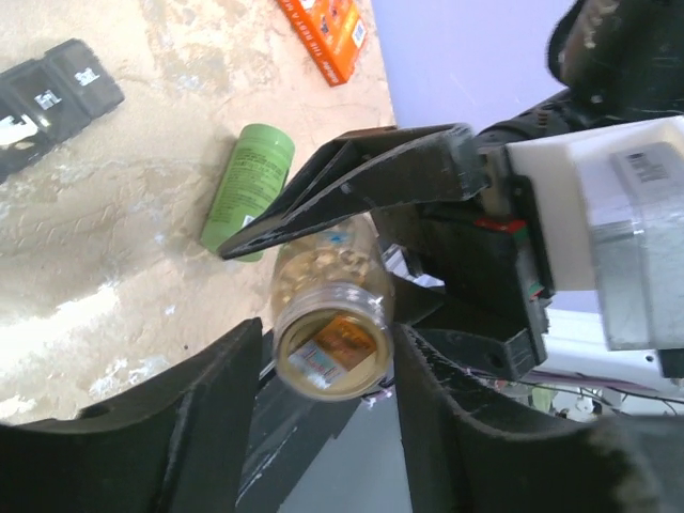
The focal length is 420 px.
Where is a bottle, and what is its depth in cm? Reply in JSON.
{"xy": [331, 285], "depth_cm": 14.1}
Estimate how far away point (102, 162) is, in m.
0.27
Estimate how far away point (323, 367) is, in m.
0.14
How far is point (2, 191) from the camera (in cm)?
22.4
